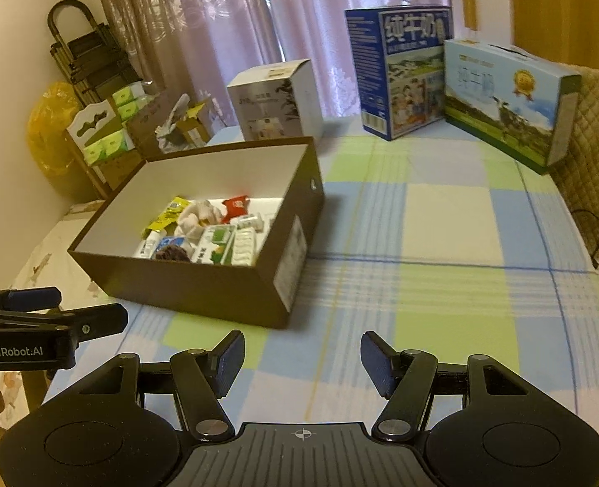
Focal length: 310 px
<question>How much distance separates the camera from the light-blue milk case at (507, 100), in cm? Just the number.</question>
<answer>44.2</answer>
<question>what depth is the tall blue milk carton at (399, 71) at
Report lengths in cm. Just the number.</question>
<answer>51.3</answer>
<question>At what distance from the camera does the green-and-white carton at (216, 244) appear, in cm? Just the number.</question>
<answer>44.5</answer>
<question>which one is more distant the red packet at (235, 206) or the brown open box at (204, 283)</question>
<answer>red packet</answer>
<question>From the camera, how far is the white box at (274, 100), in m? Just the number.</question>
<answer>0.529</answer>
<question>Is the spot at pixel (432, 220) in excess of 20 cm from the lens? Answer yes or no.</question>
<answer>yes</answer>
